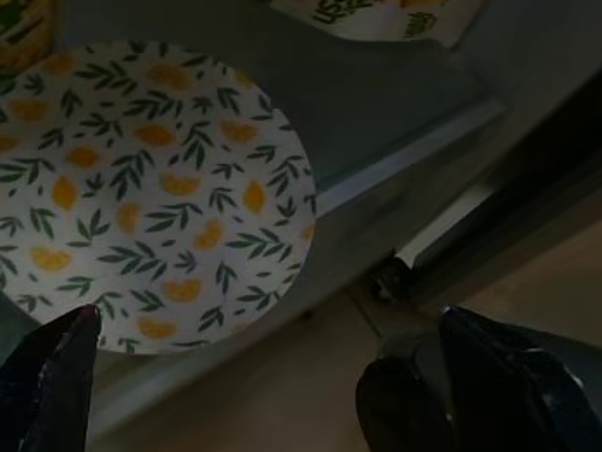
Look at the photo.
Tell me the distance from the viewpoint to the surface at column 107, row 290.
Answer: It's about 249 millimeters away.
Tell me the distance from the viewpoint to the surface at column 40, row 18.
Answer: It's about 247 millimeters away.
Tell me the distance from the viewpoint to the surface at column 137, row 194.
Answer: It's about 266 millimeters away.
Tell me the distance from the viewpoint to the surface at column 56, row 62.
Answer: It's about 273 millimeters away.
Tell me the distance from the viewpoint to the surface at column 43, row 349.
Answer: It's about 84 millimeters away.
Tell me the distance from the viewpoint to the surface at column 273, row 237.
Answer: It's about 277 millimeters away.
